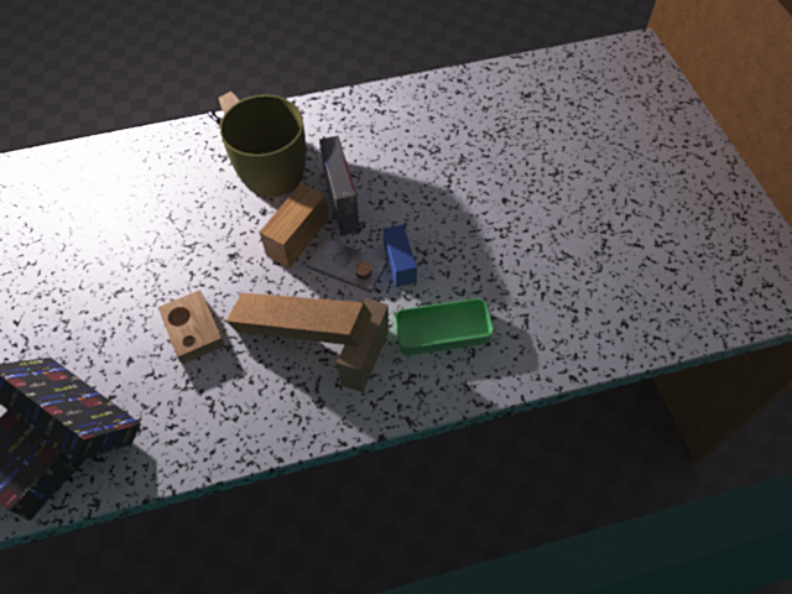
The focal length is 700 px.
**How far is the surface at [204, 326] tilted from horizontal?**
approx. 0°

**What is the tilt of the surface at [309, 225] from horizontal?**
approx. 90°

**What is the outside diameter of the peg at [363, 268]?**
approx. 2 centimeters

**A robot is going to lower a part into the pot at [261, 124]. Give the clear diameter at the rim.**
approx. 11 centimeters

